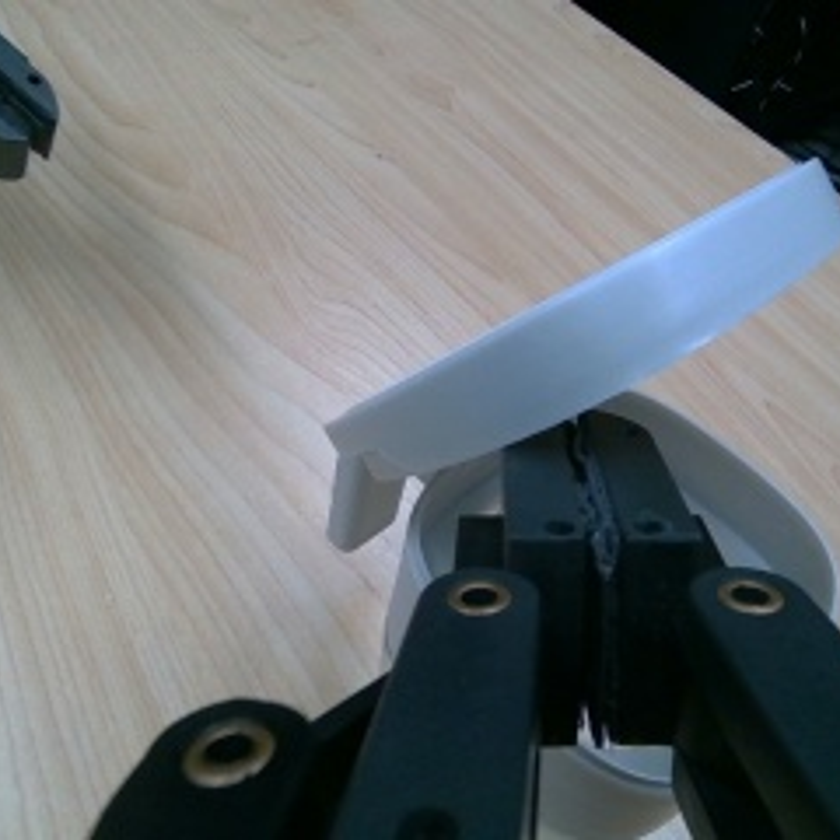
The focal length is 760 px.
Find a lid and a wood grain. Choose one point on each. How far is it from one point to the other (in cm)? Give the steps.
Lid: pixel (572, 351), depth: about 8.2 cm
Wood grain: pixel (78, 341), depth: about 28.0 cm
Gap across the image: about 16.6 cm
Depth gap = 28.0 - 8.2 = 19.8 cm
Distance = sqrt(gap across the image^2 + depth gap^2) = sqrt(16.6^2 + 19.8^2) = 25.8 cm
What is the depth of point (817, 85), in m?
1.858
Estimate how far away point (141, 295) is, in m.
0.300
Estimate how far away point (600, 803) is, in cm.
11.2
